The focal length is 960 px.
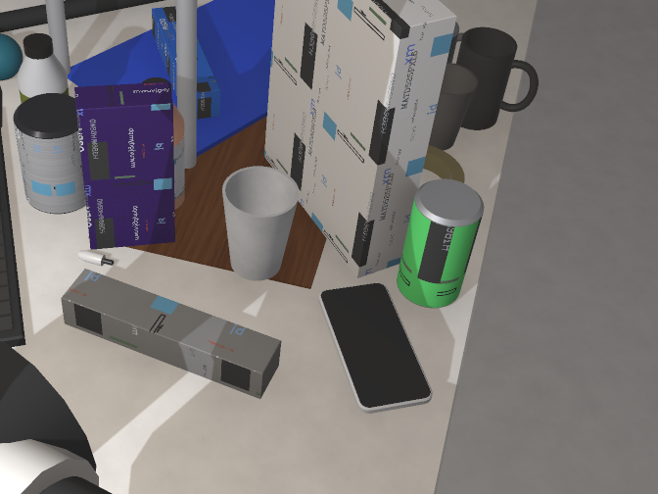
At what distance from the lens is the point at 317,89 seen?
3.107 ft

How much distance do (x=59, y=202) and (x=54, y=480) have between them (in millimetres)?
577

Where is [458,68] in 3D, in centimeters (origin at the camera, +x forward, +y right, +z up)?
(113.7, 15.2, 21.0)

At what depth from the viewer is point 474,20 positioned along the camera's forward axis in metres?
1.383

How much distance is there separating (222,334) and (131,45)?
522 millimetres

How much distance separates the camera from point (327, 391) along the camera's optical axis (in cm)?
89.0

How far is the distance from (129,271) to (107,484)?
245 mm

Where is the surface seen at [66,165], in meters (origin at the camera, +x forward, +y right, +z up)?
(0.972, -0.268, 0.083)

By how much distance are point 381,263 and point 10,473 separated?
58.4 centimetres

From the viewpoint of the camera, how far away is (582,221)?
7.453ft

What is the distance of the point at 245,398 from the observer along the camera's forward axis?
2.869 feet

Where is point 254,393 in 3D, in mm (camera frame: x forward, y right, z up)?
(872, -68, -133)

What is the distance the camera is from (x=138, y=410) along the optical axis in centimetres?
85.3

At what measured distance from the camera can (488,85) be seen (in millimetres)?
1151

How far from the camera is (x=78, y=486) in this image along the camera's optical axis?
1.527 ft

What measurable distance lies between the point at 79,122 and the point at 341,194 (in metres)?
0.266

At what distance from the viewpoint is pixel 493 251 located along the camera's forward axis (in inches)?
85.34
